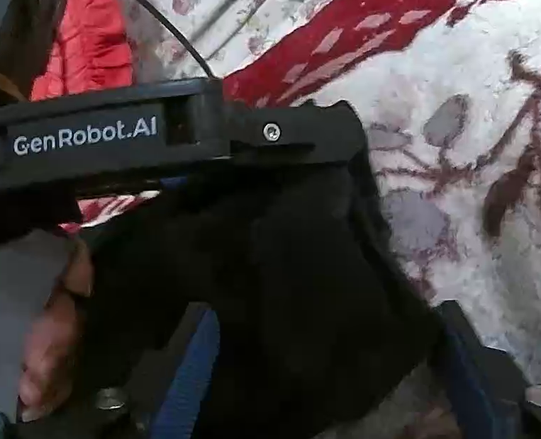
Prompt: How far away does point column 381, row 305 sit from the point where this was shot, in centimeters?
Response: 11.7 cm

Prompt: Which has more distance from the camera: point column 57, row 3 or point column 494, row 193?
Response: point column 57, row 3

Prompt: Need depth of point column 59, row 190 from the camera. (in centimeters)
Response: 10.3 cm

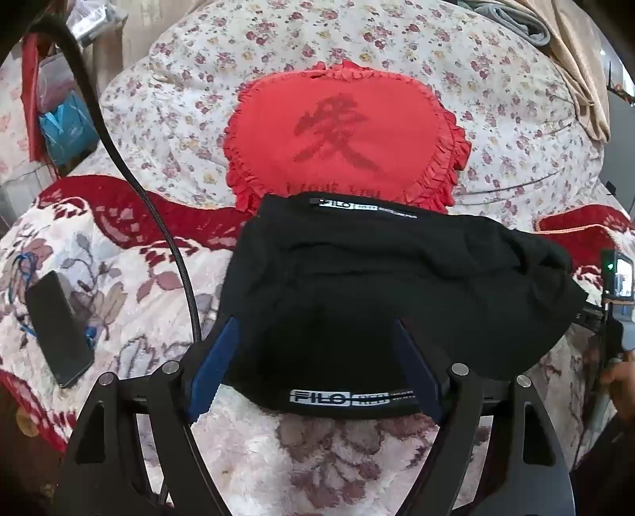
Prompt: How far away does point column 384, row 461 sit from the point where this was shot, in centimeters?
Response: 13.6 cm

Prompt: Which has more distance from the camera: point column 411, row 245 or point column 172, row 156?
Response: point column 172, row 156

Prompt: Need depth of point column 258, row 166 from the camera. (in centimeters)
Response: 33.8 cm

